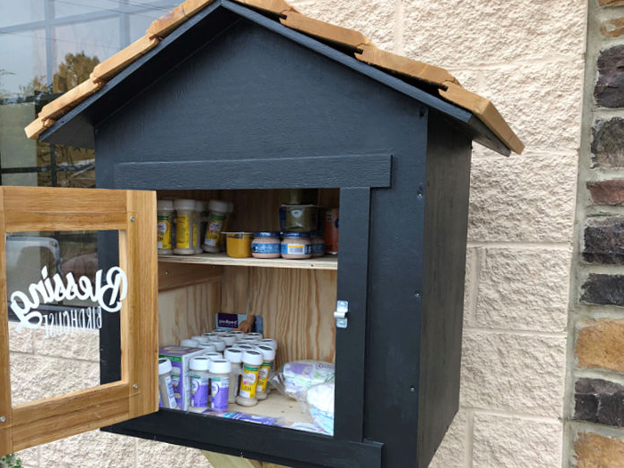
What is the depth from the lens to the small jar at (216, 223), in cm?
167.7
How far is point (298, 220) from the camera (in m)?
1.547
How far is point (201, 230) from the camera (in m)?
1.674
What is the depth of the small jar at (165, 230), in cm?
158.5
